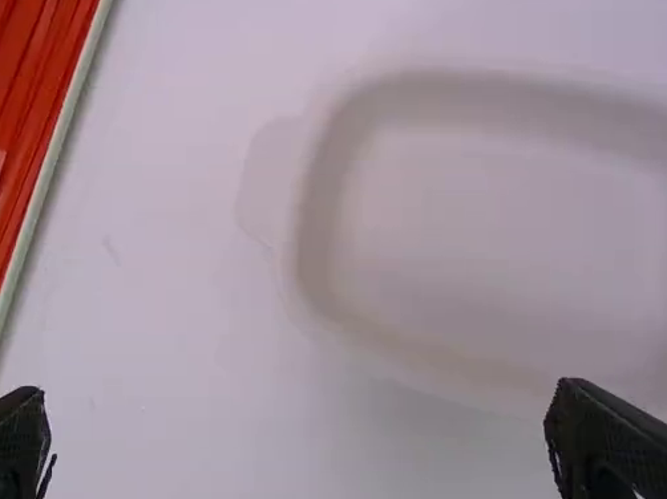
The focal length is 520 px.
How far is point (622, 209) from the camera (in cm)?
24.5
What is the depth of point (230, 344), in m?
0.269
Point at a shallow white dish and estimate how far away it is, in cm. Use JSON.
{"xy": [498, 235], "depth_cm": 25.3}
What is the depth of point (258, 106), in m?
0.294
